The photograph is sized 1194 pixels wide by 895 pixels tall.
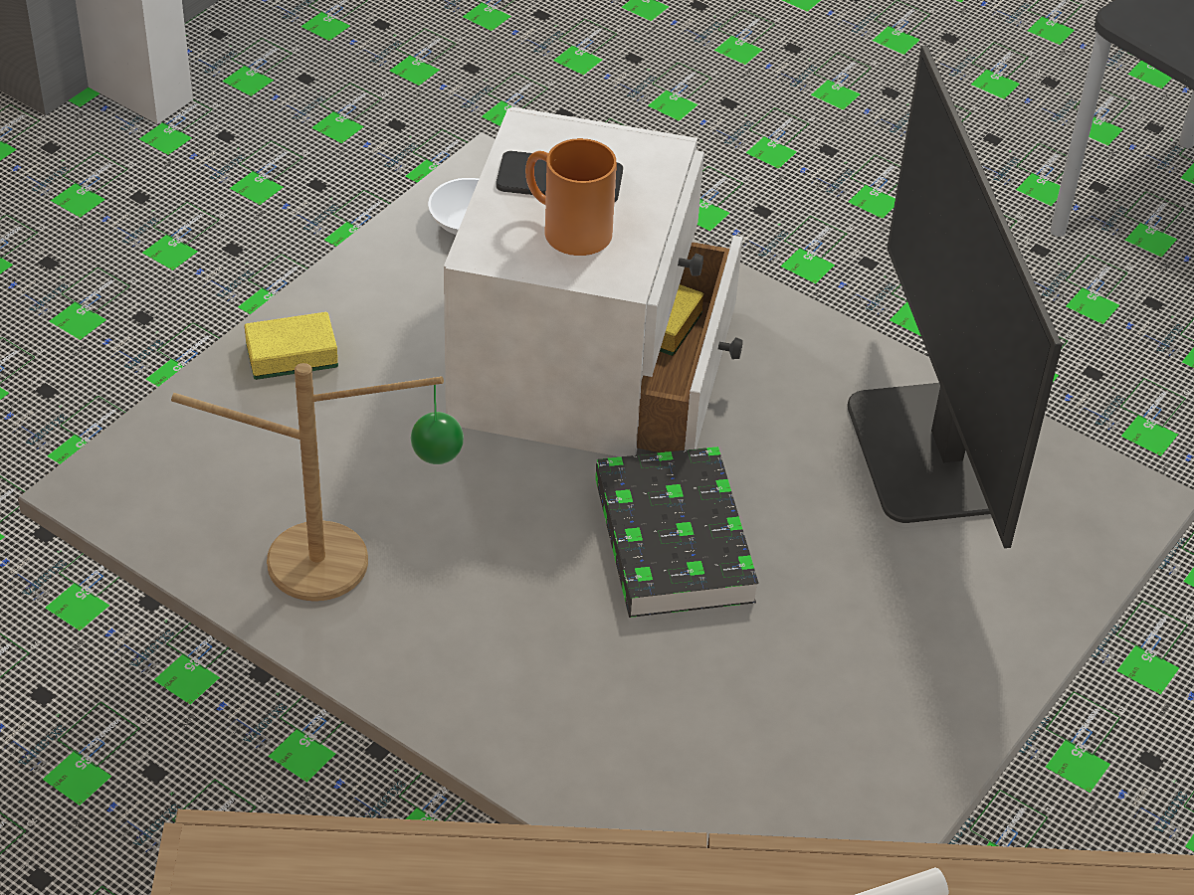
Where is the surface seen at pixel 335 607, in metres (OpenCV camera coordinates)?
(-0.297, 0.182, 2.630)

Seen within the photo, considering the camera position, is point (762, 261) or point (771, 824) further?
point (762, 261)

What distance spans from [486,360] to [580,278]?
0.566ft

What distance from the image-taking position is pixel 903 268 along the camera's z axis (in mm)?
2857

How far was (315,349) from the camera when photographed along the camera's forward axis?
2.87m

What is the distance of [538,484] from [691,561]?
9.12 inches

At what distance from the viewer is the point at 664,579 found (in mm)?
2631

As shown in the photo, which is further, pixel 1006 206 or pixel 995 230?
pixel 1006 206

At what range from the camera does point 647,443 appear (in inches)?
110.25

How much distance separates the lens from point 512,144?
2.81 metres

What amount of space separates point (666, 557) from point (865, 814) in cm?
38.8

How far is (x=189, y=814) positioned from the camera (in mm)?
1823

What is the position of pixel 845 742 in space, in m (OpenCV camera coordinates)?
(0.271, 0.322, 2.525)

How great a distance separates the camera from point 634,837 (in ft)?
5.98

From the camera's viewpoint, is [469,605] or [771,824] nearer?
[771,824]

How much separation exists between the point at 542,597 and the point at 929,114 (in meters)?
0.72

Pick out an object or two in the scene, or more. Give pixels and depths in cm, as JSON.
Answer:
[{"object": "monitor", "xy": [962, 335], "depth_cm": 265.1}, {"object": "mug", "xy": [577, 195], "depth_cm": 261.0}]

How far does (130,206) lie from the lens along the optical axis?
13.345 ft
